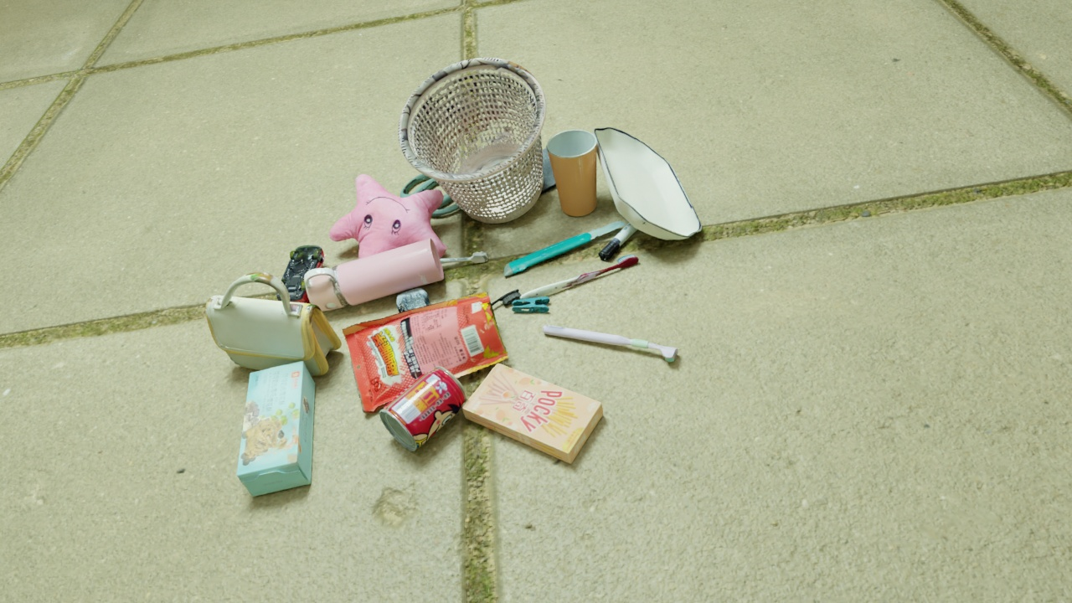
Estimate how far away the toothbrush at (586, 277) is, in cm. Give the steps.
Edge pixels: (524, 298), (638, 258)
Physical span across the view ≈ 17.8 cm
Span in the image = √((638 - 524)² + (298 - 258)²) = 121 px
Focal length ≈ 770 px
Depth = focal length · physical span / span in the image = 770 · 17.8 / 121 = 113.3 cm
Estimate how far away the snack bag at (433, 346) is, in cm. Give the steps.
Edge pixels: (354, 372), (499, 333)
Physical span across the view ≈ 20.4 cm
Span in the image = √((499 - 354)² + (372 - 333)²) = 150 px
Depth = focal length · physical span / span in the image = 770 · 20.4 / 150 = 104.7 cm
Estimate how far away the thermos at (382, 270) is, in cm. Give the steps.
Edge pixels: (307, 294), (440, 259)
Physical span across the view ≈ 20.4 cm
Span in the image = √((440 - 307)² + (294 - 259)²) = 138 px
Depth = focal length · physical span / span in the image = 770 · 20.4 / 138 = 113.8 cm
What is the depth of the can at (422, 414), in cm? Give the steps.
Edge pixels: (392, 435), (458, 380)
Physical span across the view ≈ 10.7 cm
Span in the image = √((458 - 392)² + (435 - 380)²) = 86 px
Depth = focal length · physical span / span in the image = 770 · 10.7 / 86 = 95.8 cm
